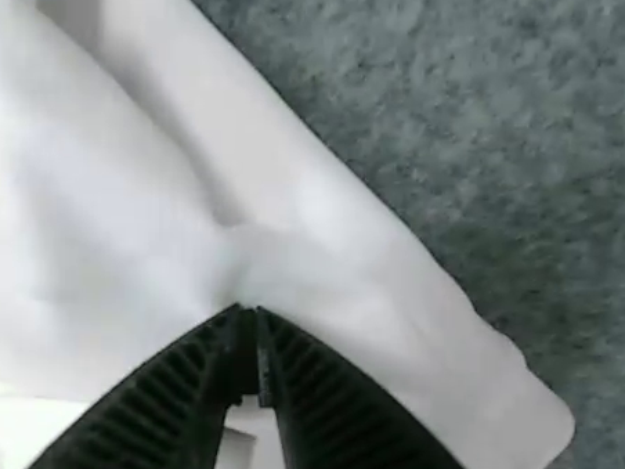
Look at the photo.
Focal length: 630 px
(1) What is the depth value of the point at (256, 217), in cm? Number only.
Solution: 12.8
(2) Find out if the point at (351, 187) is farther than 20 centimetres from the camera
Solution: no
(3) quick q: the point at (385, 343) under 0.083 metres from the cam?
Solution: no
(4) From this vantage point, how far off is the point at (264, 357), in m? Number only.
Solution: 0.122
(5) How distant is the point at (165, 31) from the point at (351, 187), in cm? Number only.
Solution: 4.5
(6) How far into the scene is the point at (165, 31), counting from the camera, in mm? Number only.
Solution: 114
